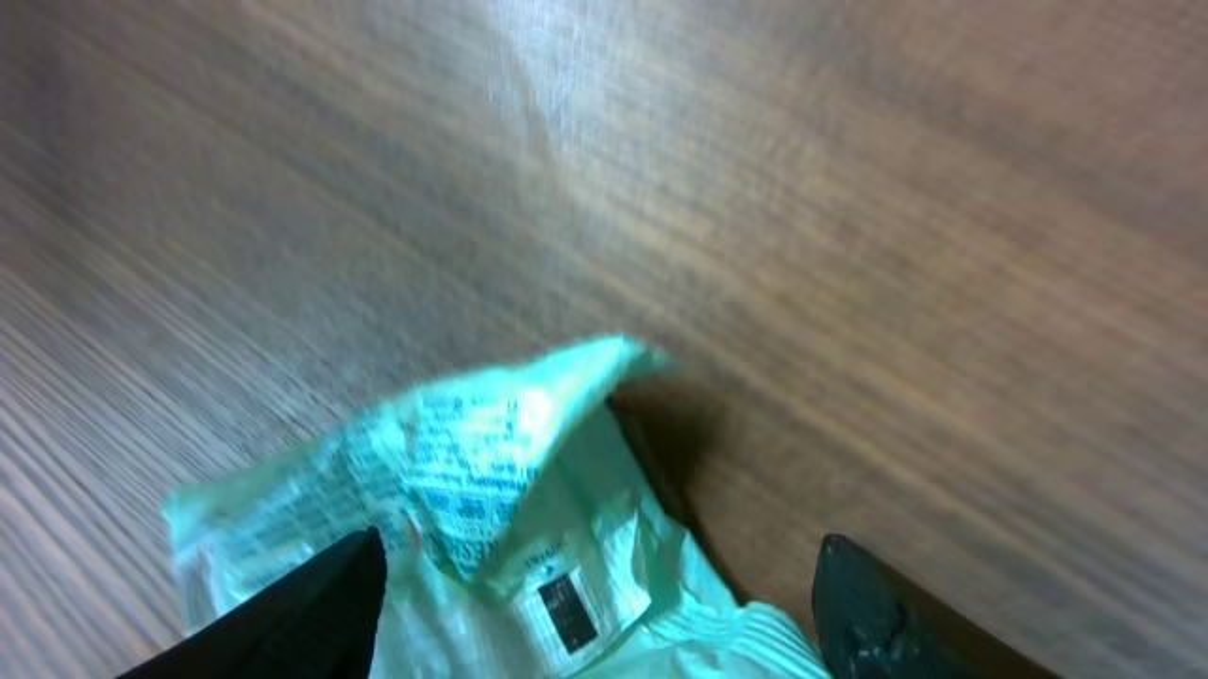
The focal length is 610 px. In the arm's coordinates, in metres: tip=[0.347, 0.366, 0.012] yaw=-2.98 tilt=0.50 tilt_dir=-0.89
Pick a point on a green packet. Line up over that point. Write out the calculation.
Green packet: pixel (555, 583)
Going straight down, the gripper lands at: (622, 530)
Offset right in the image ≈ -0.011 m
Offset up in the image ≈ -0.009 m
Image right, in the arm's axes = (cos(yaw), sin(yaw)) = (cos(-2.98), sin(-2.98)) = (-0.987, -0.161)
Image up, in the arm's axes = (-sin(yaw), cos(yaw)) = (0.161, -0.987)
Move = offset right × image right + offset up × image up = -0.011 × (-0.987, -0.161) + (-0.009) × (0.161, -0.987) = (0.009, 0.011) m
Target = tip + move = (0.347, 0.366) + (0.009, 0.011) = (0.356, 0.377) m
Distance to move = √(0.009² + 0.011²) = 0.014 m
Lined up already (within 0.02 m)? 0.014 < 0.02, so yes
